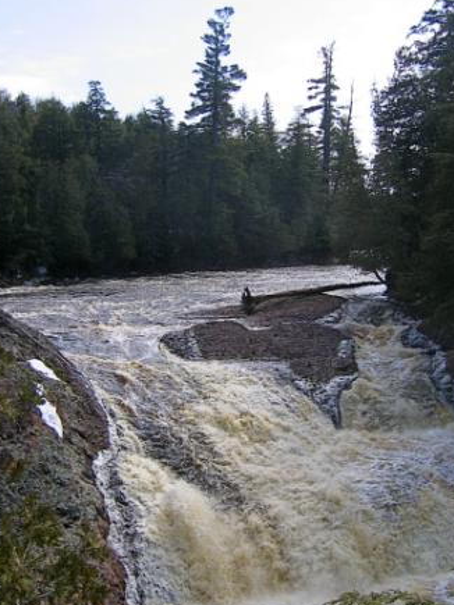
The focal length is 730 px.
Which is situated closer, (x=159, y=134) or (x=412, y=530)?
(x=412, y=530)

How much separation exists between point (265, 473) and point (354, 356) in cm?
519

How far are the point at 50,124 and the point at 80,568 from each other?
40154 mm

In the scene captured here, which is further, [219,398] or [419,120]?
[419,120]

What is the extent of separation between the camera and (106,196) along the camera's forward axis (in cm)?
3783

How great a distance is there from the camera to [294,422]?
12475mm

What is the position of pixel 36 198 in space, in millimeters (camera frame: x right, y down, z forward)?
(-8992, -4947, 34887)

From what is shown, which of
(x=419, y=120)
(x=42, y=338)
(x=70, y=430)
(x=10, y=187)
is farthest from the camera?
(x=10, y=187)

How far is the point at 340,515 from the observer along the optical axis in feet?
32.9

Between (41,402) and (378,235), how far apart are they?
679 inches

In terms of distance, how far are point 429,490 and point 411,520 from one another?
2.97ft

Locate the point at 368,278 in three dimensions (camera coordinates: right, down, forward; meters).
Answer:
(5.25, -0.88, 27.04)

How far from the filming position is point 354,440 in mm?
12401

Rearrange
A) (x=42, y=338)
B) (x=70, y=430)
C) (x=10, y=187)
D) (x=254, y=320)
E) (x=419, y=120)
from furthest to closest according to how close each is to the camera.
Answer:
(x=10, y=187)
(x=419, y=120)
(x=254, y=320)
(x=42, y=338)
(x=70, y=430)

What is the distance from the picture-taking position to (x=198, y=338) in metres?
15.4

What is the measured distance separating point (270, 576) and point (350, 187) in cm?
1408

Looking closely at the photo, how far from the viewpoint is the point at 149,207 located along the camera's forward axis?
4044 cm

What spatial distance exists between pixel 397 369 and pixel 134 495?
7263 mm

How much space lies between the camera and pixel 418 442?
12.6 metres

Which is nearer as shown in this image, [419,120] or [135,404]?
[135,404]

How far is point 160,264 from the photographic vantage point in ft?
128

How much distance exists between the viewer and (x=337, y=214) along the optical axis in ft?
71.5

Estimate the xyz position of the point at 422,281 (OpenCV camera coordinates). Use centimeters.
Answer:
(459, -49, 1704)
